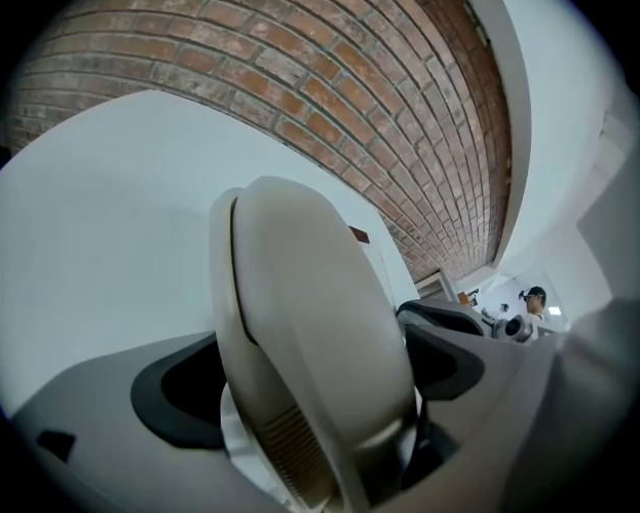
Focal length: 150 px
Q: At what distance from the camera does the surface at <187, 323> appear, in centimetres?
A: 8.7 cm.
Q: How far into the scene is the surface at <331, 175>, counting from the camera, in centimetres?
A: About 45.5 cm from the camera.
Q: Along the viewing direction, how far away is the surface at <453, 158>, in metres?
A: 0.420 m from the camera.
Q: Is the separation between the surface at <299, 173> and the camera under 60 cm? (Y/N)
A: Y
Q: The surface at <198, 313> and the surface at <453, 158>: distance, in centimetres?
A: About 79.2 cm, straight-line.
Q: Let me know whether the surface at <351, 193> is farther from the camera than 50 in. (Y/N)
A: N
